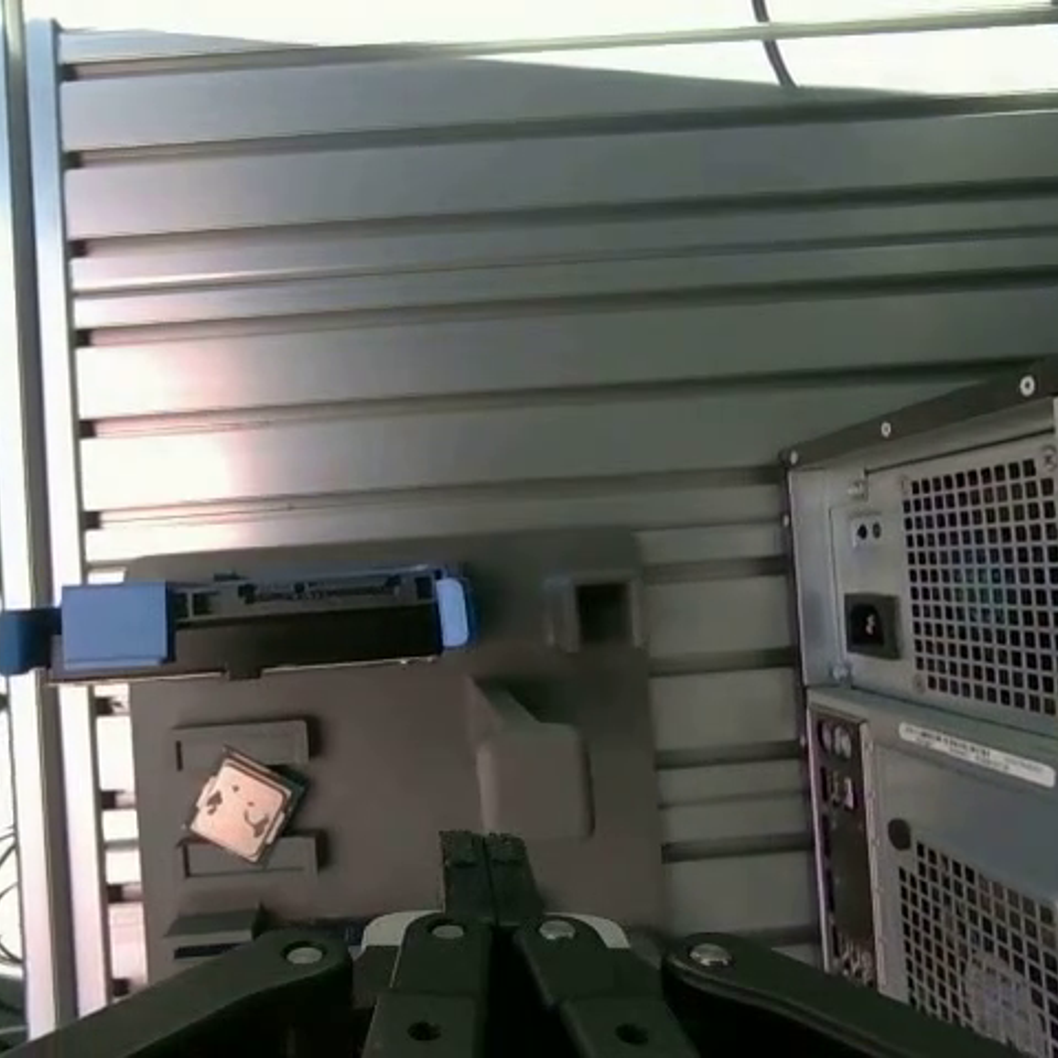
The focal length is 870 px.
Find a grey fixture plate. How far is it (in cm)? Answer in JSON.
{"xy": [375, 739], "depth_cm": 36.4}
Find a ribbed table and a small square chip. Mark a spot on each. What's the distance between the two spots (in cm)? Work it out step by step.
Ribbed table: at (444, 285), depth ≈ 38.0 cm
Small square chip: at (243, 807), depth ≈ 35.0 cm
Gap across the image ≈ 23.4 cm
Depth gap = 38.0 − 35.0 = 3.0 cm
Total distance = √(gap across the image² + depth gap²) = √(23.4² + 3.0²) = 23.6 cm
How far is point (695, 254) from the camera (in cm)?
38.3
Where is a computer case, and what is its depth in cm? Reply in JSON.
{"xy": [979, 730], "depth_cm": 26.1}
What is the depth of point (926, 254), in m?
0.38
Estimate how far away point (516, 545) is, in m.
0.37
